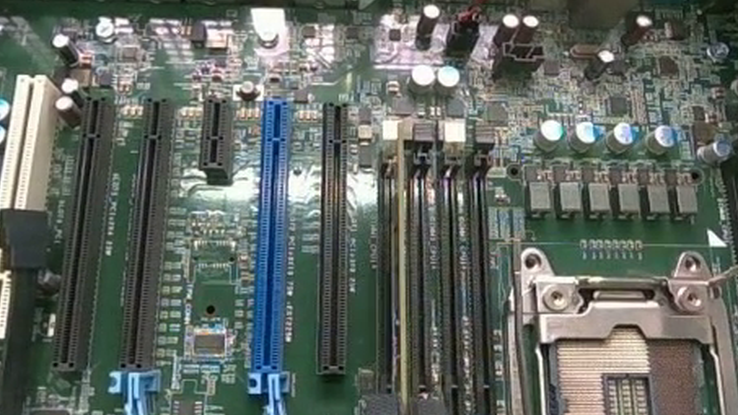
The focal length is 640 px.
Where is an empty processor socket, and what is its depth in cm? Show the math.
Pixel: (626, 399)
Endpoints: (558, 413), (704, 404)
Apparent size = √((704 - 558)² + (413 - 404)²) = 146 px
Physical size ≈ 4.9 cm
Depth = focal length · physical size / apparent size = 640 · 4.9 / 146 = 21.5 cm
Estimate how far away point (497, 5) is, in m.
0.243
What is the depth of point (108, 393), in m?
0.199
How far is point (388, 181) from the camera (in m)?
0.221
